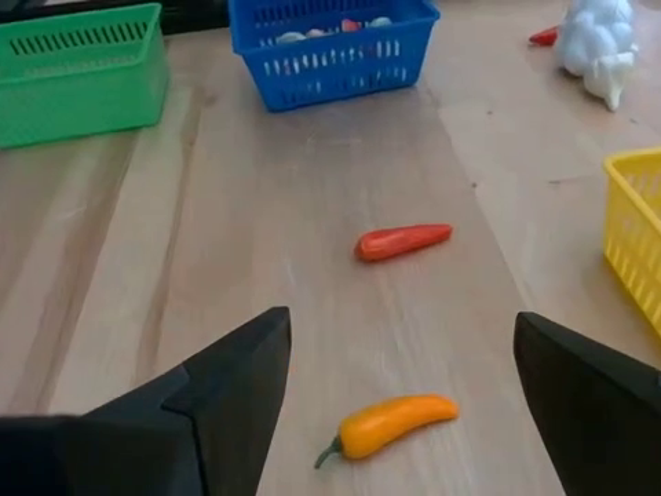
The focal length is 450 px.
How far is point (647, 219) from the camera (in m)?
0.18
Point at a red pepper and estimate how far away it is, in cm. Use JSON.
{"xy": [383, 243], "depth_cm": 24.5}
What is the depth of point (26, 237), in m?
0.28
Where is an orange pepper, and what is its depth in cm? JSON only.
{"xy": [380, 425], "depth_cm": 17.8}
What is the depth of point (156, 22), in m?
0.36
